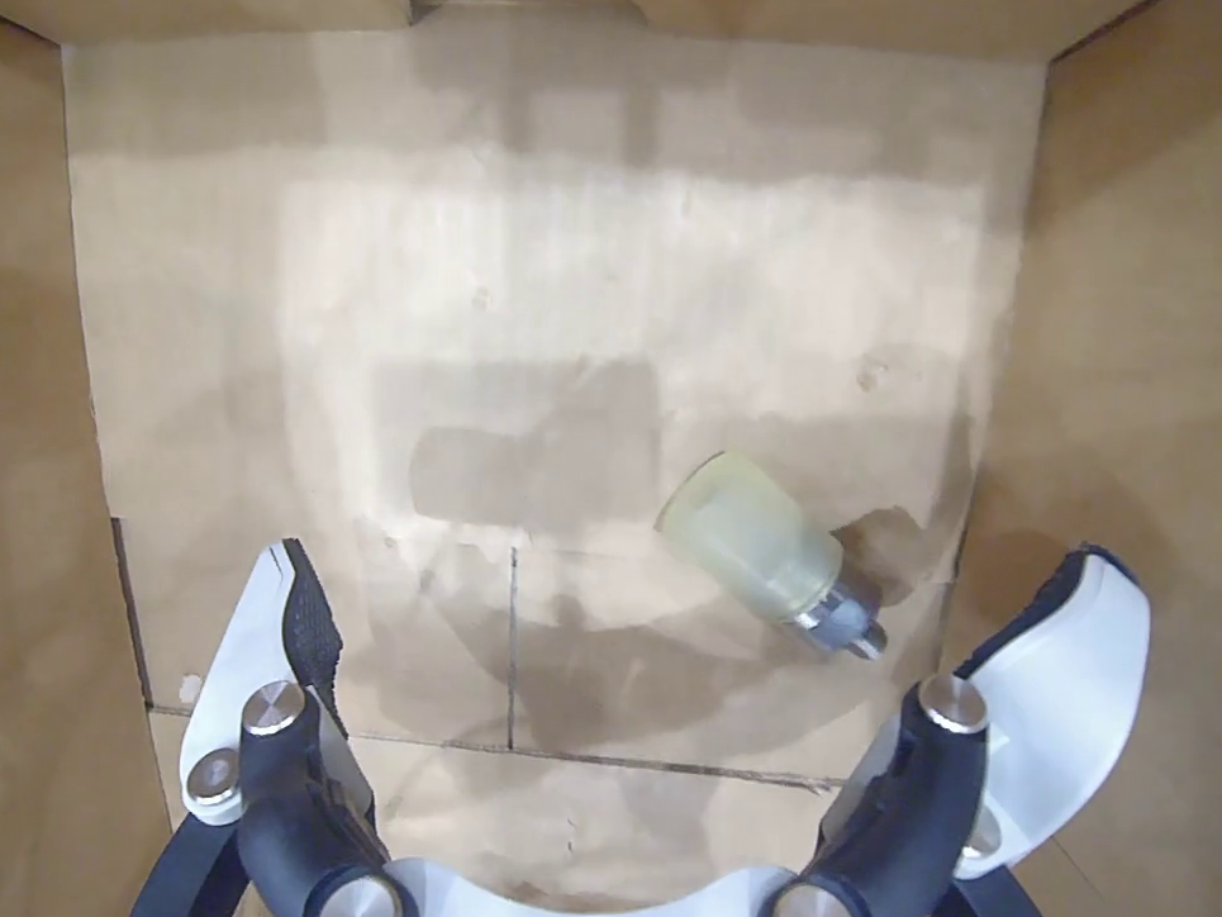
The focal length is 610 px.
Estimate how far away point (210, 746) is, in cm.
8.3
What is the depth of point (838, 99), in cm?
12.1
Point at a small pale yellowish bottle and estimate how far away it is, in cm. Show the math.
Position in the image: (762, 546)
Edges: (684, 481), (884, 641)
Apparent size = √((884 - 684)² + (641 - 481)²) = 256 px
Real size ≈ 6.2 cm
Depth = focal length · real size / apparent size = 610 · 6.2 / 256 = 14.8 cm
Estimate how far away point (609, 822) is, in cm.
17.5
